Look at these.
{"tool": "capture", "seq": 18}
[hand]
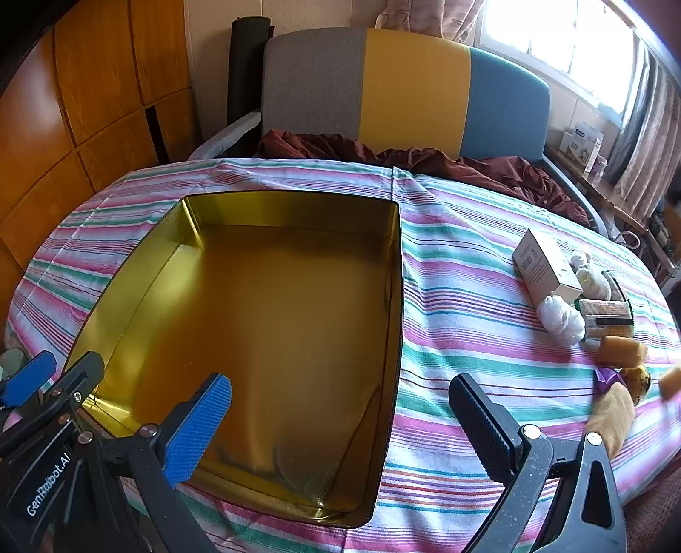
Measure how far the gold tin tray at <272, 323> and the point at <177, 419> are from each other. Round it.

16cm.

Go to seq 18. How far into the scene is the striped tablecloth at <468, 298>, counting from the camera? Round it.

24cm.

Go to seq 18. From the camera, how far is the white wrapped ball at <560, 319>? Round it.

20cm.

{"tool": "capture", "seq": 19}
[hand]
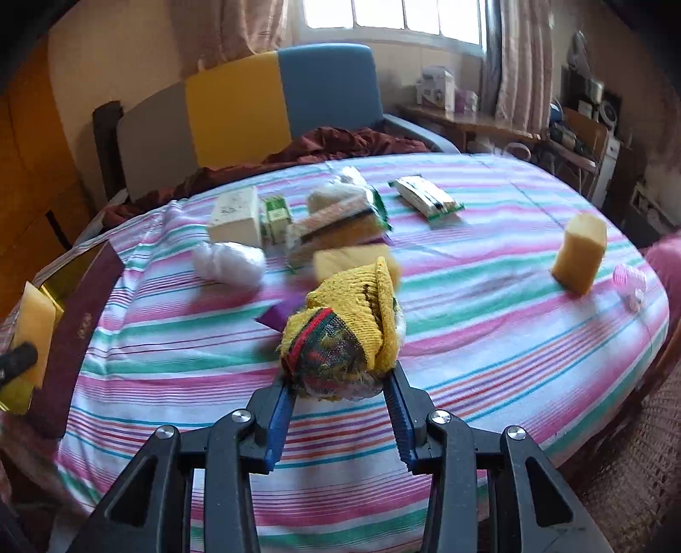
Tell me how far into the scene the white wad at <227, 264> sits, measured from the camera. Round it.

22cm.

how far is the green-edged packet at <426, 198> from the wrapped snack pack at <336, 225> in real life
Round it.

15cm.

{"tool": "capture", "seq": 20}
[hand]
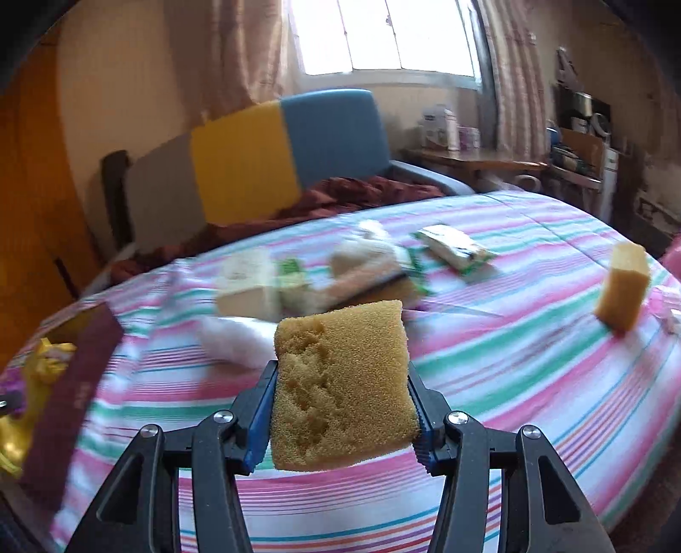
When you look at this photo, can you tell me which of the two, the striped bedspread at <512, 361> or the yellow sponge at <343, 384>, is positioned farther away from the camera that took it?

The striped bedspread.

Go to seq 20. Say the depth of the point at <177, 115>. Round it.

83cm.

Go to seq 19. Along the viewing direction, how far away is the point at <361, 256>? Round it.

18cm.

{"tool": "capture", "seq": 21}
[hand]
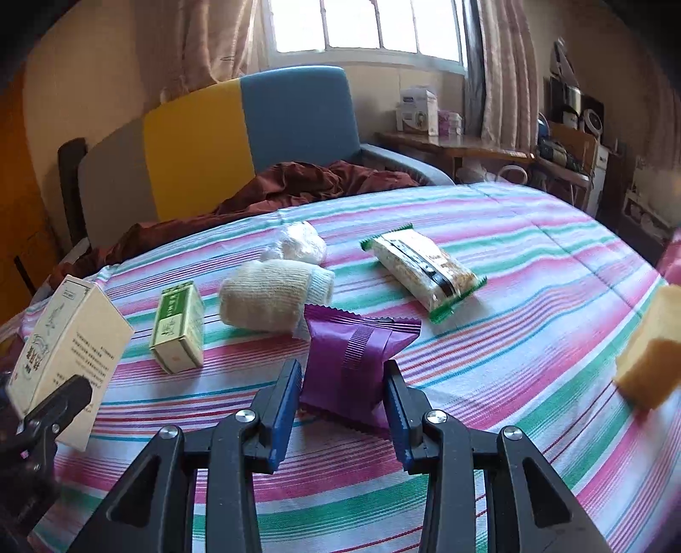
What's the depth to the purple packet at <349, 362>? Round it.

11cm.

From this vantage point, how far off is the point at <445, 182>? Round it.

49cm.

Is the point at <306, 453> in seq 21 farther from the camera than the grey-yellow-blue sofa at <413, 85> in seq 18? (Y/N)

N.

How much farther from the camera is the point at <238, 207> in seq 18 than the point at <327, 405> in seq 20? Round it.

20cm.

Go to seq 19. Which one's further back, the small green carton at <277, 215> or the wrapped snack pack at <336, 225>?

The small green carton.

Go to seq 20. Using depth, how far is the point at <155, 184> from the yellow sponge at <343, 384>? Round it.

113cm.

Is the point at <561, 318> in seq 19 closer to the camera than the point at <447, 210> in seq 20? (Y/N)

Y.

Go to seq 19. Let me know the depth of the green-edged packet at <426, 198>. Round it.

30cm.

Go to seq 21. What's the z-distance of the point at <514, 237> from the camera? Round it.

26cm.

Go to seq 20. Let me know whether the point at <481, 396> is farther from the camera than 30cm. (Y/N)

N.

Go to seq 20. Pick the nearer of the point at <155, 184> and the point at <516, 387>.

The point at <516, 387>.

